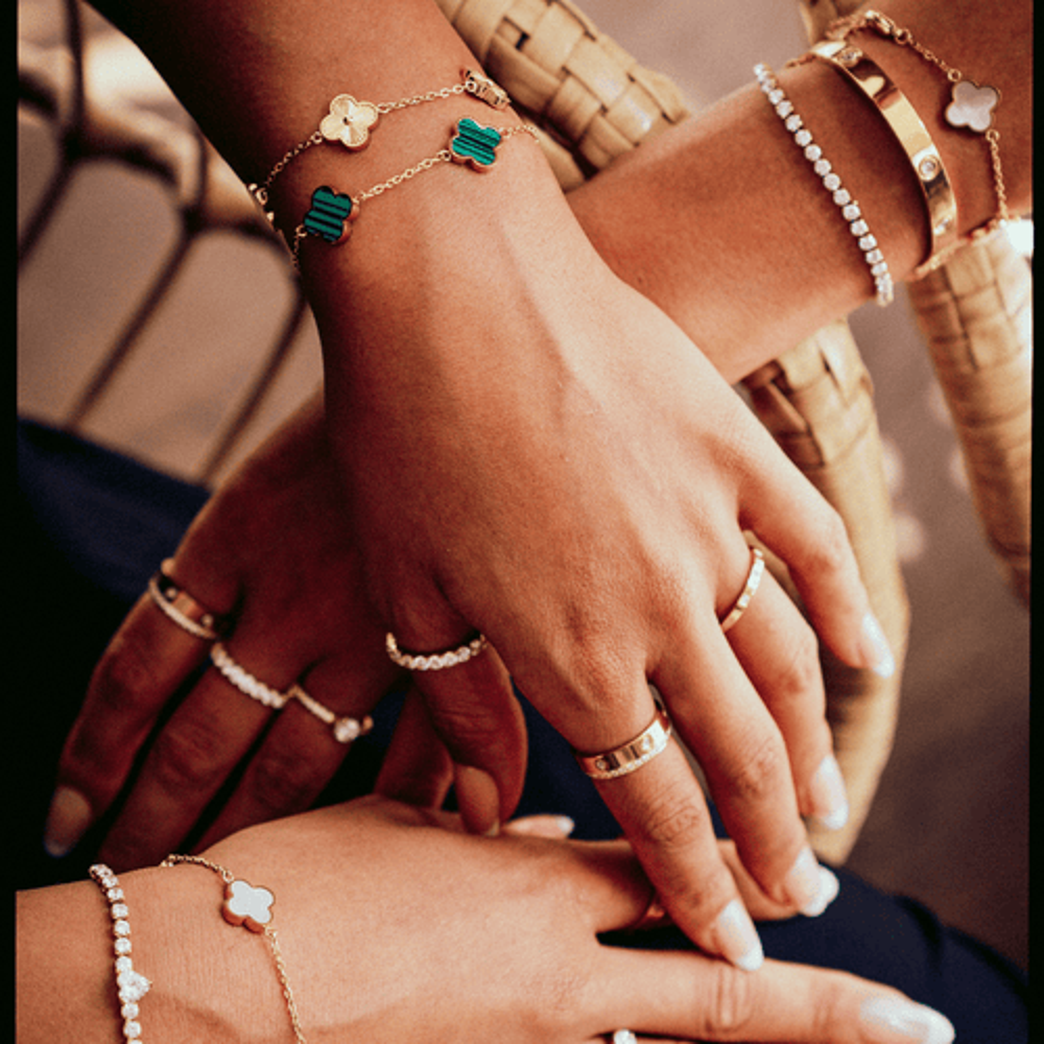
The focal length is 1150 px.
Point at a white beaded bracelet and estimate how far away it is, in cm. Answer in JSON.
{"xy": [829, 182], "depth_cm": 24.4}
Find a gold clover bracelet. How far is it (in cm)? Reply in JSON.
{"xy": [366, 117], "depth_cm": 23.3}
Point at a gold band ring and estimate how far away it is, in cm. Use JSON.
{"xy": [435, 658], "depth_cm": 24.2}
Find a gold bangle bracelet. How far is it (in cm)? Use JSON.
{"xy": [907, 140], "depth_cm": 23.7}
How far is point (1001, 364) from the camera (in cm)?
30.6
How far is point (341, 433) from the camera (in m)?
0.242
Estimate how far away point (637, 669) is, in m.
0.231
